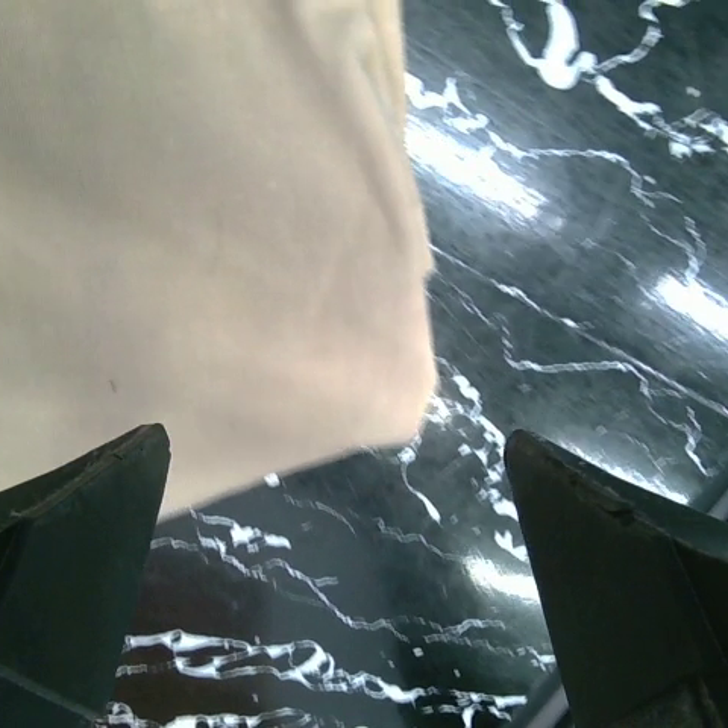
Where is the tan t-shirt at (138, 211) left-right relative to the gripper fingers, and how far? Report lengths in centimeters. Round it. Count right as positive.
-6

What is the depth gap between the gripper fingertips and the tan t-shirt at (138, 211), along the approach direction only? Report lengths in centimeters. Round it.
6

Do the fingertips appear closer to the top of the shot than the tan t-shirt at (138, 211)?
no

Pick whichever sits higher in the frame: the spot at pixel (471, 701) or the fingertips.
the fingertips

